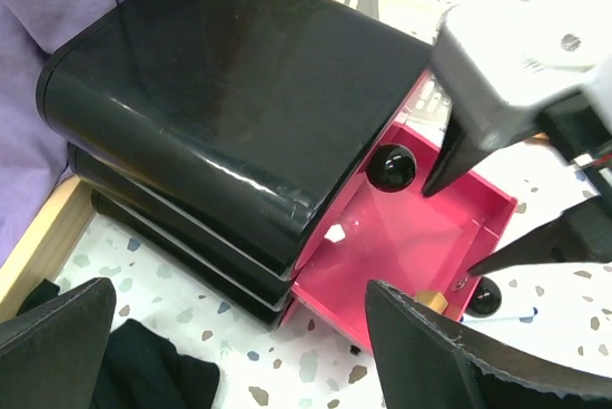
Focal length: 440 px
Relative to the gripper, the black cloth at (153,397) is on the left.
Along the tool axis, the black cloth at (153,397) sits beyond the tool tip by 20 mm.
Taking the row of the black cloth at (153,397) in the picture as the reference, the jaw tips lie above it.
